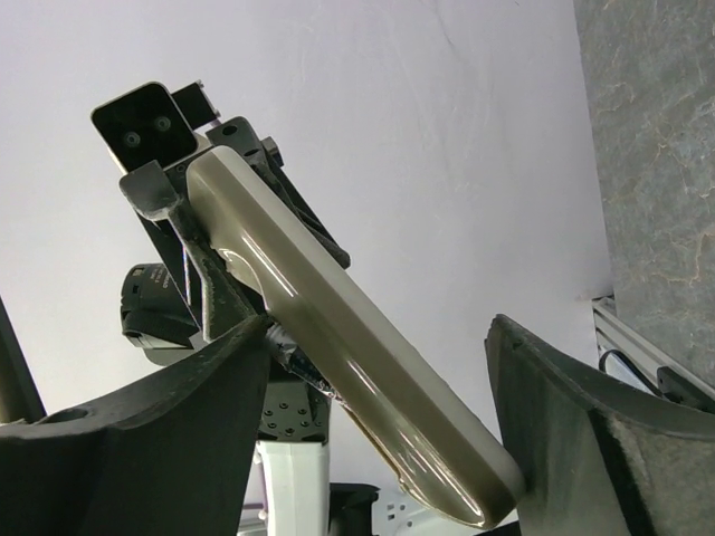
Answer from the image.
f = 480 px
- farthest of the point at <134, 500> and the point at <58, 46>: The point at <58, 46>
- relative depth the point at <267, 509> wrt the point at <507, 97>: -9.3 in
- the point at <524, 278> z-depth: 28.1 in
